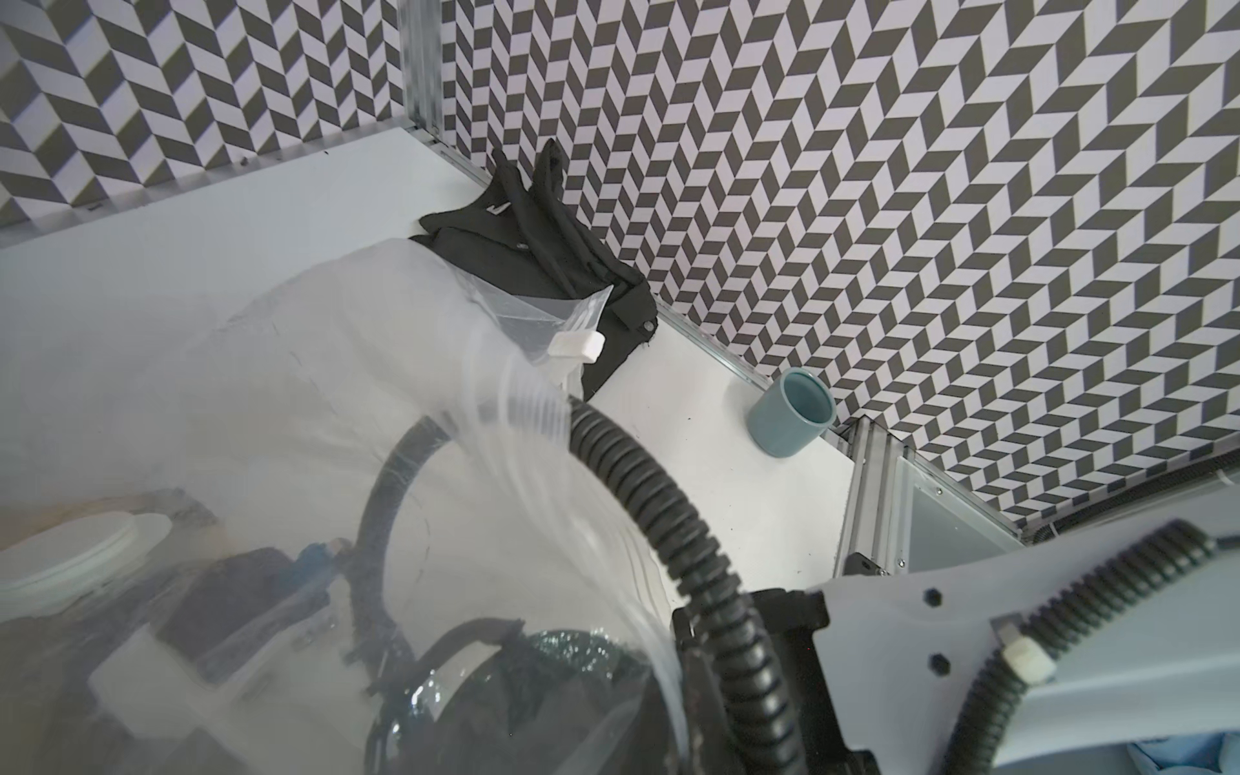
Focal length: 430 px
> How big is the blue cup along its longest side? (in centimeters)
9.8
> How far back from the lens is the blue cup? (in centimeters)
45.5
